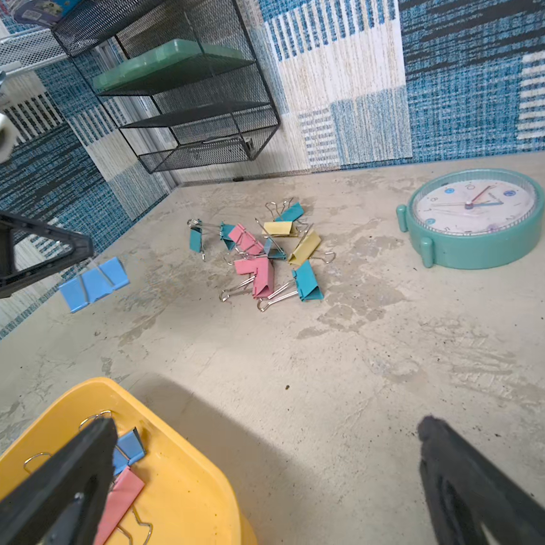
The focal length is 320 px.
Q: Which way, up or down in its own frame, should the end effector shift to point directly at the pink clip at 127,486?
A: Down
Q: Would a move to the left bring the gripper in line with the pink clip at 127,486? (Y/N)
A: Y
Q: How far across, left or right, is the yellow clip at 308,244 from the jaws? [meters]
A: Right: 0.055m
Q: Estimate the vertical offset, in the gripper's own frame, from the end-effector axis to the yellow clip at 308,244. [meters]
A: Down: 0.098m
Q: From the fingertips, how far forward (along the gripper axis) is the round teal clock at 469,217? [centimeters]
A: 25.9cm
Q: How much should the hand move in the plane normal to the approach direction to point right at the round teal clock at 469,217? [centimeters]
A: Right: 21.1cm, down: 2.8cm
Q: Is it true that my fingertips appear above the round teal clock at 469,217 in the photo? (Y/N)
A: N
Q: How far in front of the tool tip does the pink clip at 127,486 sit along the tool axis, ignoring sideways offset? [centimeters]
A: 10.1cm
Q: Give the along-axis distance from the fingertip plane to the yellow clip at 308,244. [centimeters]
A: 34.7cm
